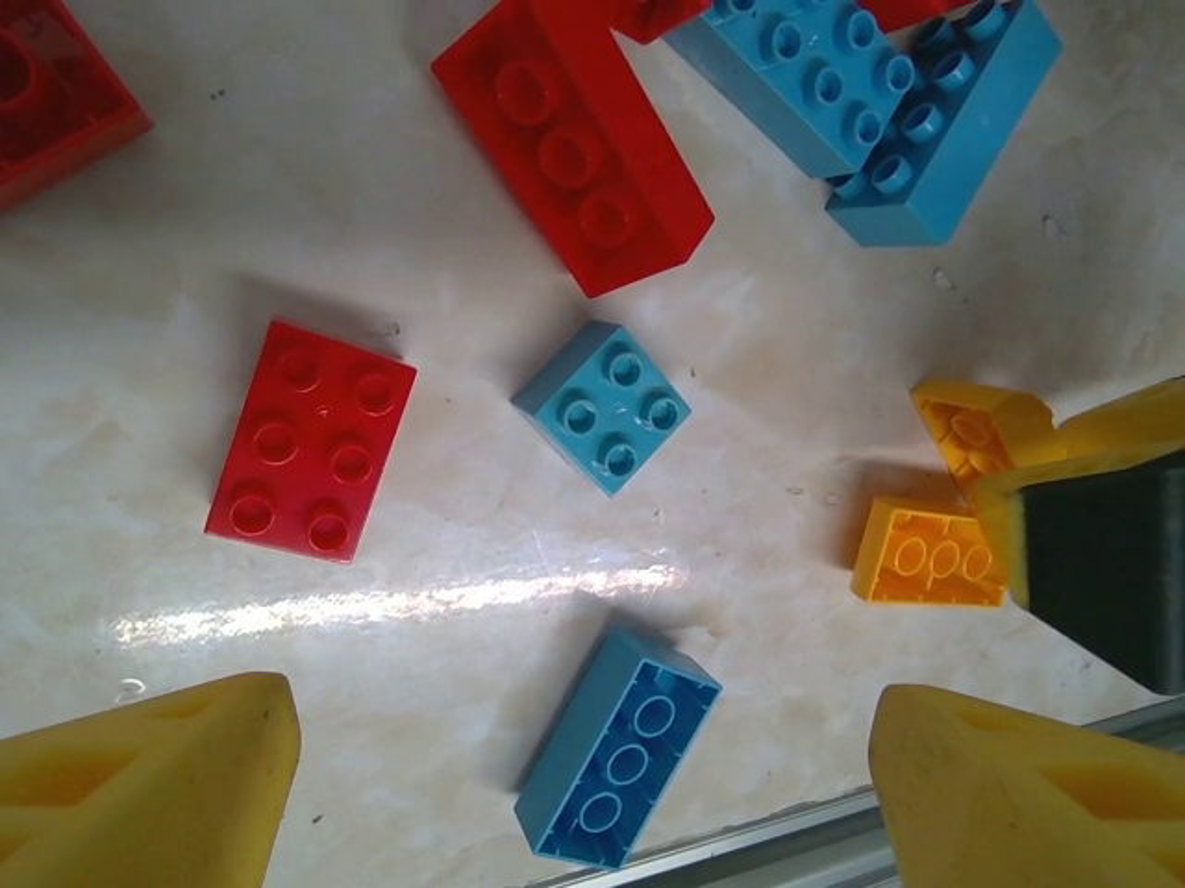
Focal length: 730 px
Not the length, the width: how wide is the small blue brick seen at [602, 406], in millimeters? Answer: 35 millimeters
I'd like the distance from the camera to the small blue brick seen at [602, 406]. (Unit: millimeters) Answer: 181 millimeters
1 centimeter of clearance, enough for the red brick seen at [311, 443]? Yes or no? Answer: no
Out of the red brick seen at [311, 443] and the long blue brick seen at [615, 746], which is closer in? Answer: the red brick
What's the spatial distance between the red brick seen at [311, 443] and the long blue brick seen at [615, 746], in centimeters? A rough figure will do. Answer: 12 centimeters
